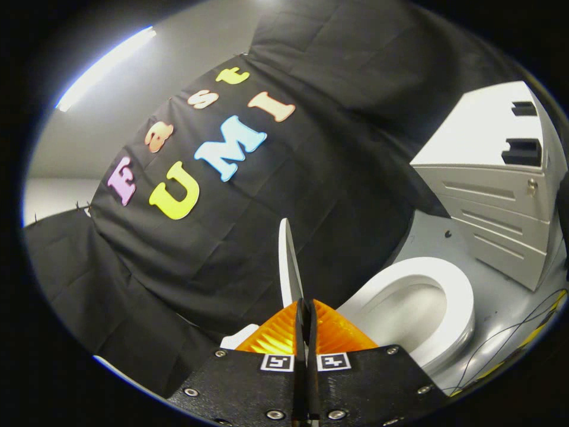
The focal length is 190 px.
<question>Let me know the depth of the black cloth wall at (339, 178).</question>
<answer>993 millimetres.</answer>
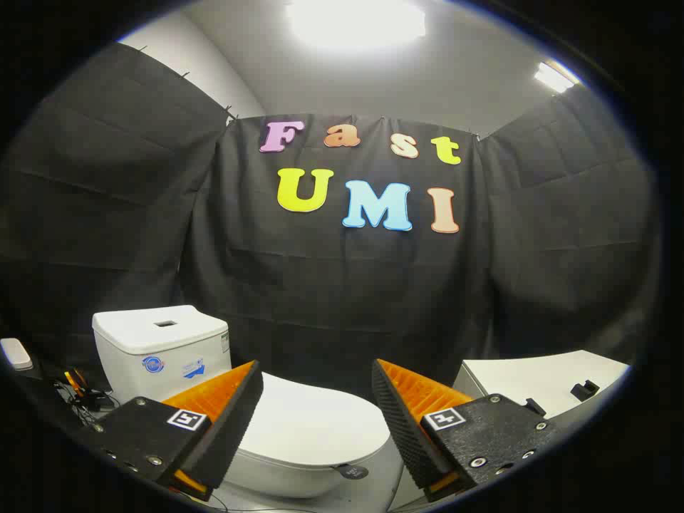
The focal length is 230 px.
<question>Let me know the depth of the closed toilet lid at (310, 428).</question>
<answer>358 millimetres.</answer>
